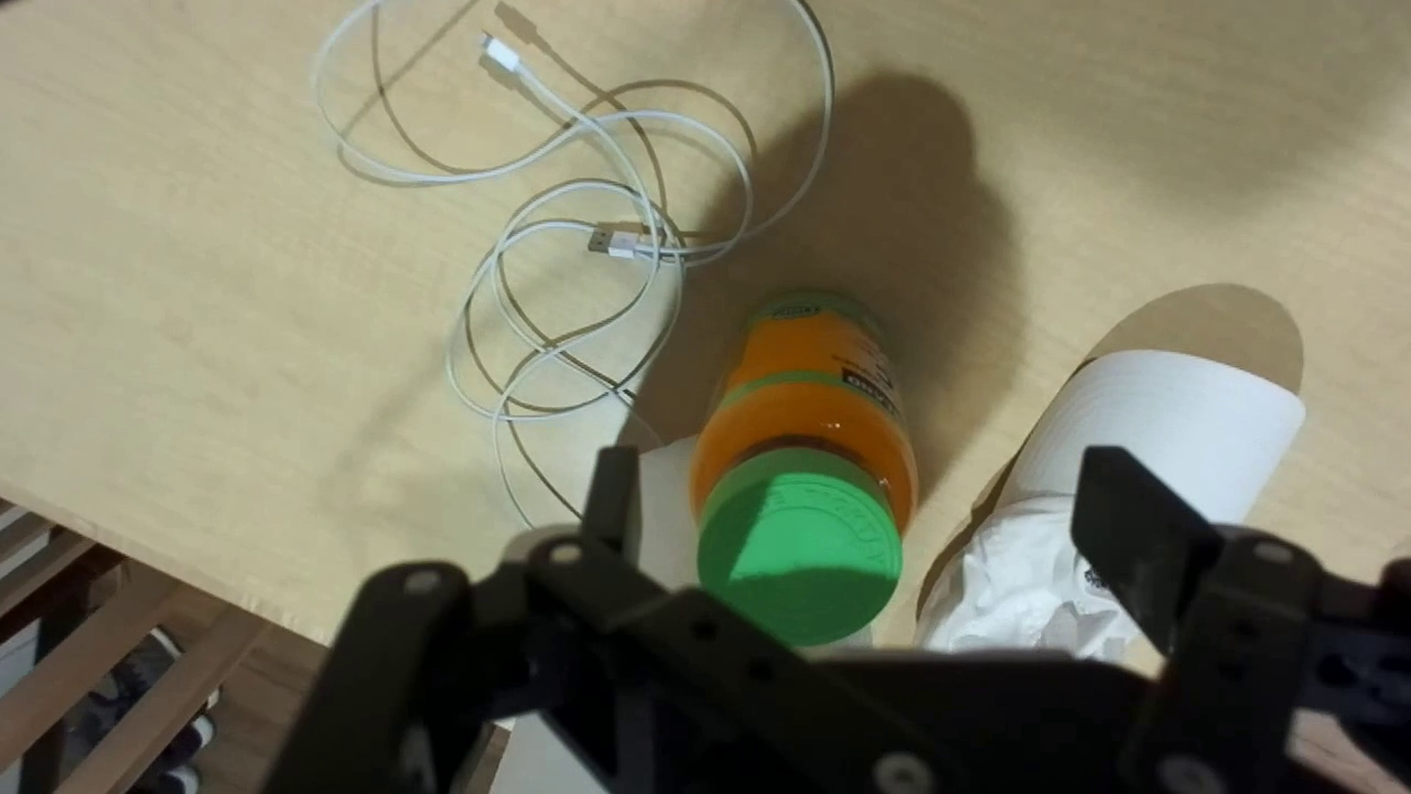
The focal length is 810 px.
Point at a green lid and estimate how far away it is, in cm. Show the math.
Position in the image: (800, 542)
Opposite edges: (717, 484), (887, 598)
Apparent span = sqrt((887 - 717)**2 + (598 - 484)**2) = 205 px
Actual span ~ 7.0 cm
Distance from the camera = focal length * actual span / apparent span = 810 * 7.0 / 205 = 27.7 cm
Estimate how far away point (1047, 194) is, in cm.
39.5
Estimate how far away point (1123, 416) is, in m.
0.395
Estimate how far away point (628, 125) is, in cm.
41.0
